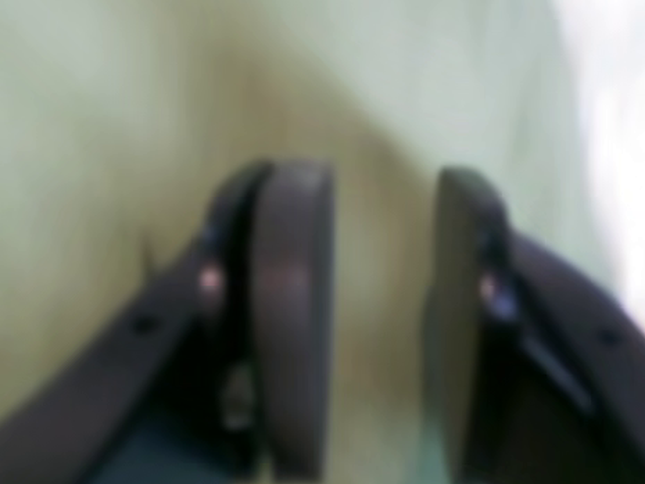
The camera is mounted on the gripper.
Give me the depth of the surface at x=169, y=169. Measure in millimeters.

It's 200 mm away.

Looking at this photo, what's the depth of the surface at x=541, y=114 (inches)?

7.3 in, roughly.

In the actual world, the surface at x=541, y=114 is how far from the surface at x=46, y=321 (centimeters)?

roughly 13.9 cm

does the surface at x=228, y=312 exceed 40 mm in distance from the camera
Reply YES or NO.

YES

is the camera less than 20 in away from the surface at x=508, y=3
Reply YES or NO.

YES

